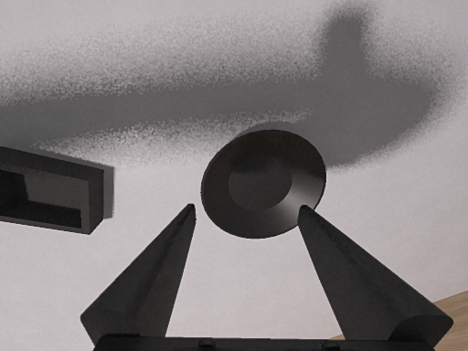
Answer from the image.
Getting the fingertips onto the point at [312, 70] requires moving 6.4 centimetres to the right, 10.8 centimetres up and 7.8 centimetres forward.
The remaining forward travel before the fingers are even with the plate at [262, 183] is 7.9 centimetres.
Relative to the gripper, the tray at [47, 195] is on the left.
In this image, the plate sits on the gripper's right.
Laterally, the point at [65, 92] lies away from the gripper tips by 16.2 centimetres to the left.
